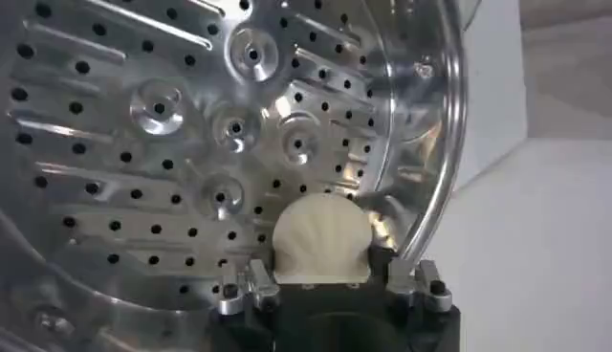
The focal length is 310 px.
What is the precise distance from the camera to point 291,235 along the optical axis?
0.200m

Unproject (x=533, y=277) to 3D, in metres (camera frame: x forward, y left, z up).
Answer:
(0.395, -0.289, -0.125)

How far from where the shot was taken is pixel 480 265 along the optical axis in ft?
1.442

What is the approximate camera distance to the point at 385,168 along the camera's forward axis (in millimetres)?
281

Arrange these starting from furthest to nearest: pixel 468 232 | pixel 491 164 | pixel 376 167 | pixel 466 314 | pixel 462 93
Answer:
pixel 491 164 > pixel 468 232 > pixel 466 314 > pixel 376 167 > pixel 462 93

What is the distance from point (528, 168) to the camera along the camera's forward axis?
1.856 ft

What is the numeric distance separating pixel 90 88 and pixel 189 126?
0.188ft

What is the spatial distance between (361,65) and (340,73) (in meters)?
0.022

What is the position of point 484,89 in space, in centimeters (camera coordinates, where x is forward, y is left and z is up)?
(55.8, -31.8, 16.4)

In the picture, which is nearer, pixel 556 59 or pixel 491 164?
pixel 491 164

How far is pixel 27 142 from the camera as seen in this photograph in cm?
16.8

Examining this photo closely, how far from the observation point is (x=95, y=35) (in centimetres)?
17.2

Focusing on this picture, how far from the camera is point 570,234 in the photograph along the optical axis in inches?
16.73

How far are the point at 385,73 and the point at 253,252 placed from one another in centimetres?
18.5

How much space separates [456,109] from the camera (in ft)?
0.721

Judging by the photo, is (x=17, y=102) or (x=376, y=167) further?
(x=376, y=167)

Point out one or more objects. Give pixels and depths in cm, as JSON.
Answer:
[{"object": "bun", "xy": [320, 239], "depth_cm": 19.4}]

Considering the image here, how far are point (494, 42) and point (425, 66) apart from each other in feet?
1.411
